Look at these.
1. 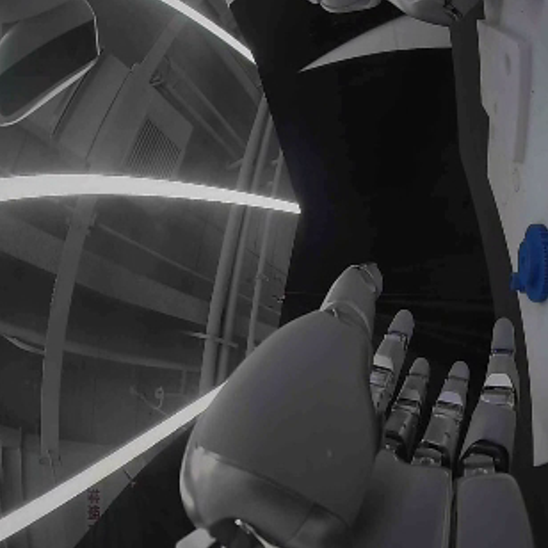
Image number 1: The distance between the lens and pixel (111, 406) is 2.03 m.
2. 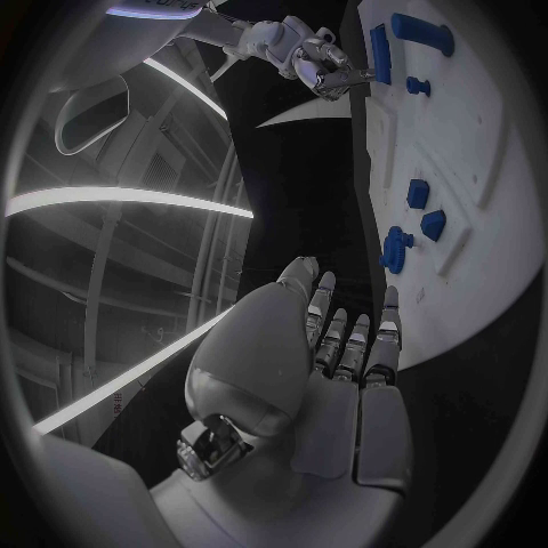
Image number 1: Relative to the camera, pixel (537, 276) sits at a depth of 0.10 m.
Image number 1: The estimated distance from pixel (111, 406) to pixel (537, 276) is 2.85 m.
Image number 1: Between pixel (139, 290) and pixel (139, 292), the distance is 0.01 m.
